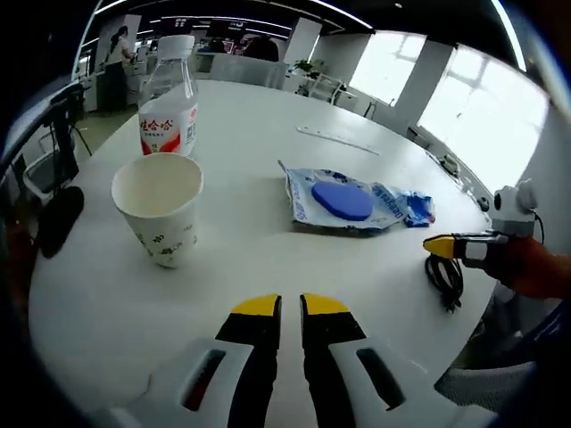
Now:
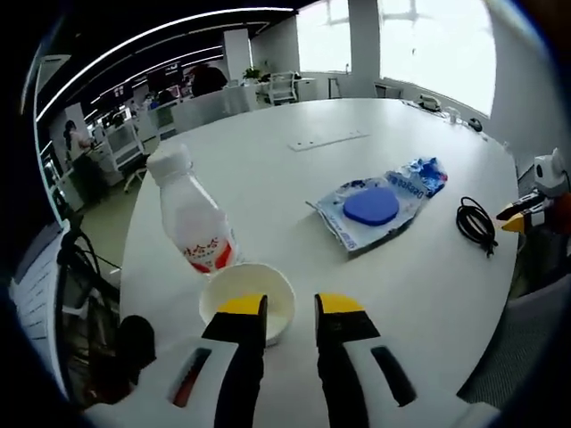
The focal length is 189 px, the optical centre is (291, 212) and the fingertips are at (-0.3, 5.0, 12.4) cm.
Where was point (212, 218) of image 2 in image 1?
[179, 102]
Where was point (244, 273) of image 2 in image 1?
[173, 164]
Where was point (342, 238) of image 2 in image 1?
[294, 205]
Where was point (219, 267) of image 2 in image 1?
[160, 152]
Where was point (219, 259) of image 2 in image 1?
[164, 146]
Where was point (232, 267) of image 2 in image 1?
[168, 154]
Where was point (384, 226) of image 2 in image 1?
[346, 221]
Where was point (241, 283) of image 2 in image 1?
[167, 175]
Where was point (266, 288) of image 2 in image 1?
[187, 191]
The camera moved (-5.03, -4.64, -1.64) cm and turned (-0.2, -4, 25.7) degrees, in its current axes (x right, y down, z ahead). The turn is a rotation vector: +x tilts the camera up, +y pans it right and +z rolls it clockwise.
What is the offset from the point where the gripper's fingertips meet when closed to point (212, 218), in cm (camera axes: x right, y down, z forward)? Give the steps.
In image 1: (179, 102)
Lens distortion: too large to triangulate
Depth by eye ≈ 13.5 cm
Right of the camera ≈ -6.0 cm
Down from the camera ≈ 0.4 cm
Offset = (right, down, depth) − fingertips = (-6.0, 0.4, 13.5) − (-0.3, 5.0, 12.4) = (-5.7, -4.6, 1.1) cm
If I closed now, would that point be between the fingertips? no
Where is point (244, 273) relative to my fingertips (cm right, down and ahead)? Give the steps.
In image 1: (173, 164)
Lens distortion: too large to triangulate
Depth by eye ≈ 14.8 cm
Right of the camera ≈ -4.0 cm
Down from the camera ≈ 5.1 cm
Offset = (right, down, depth) − fingertips = (-4.0, 5.1, 14.8) − (-0.3, 5.0, 12.4) = (-3.7, 0.1, 2.4) cm
If I closed now, would that point be between the fingertips? no
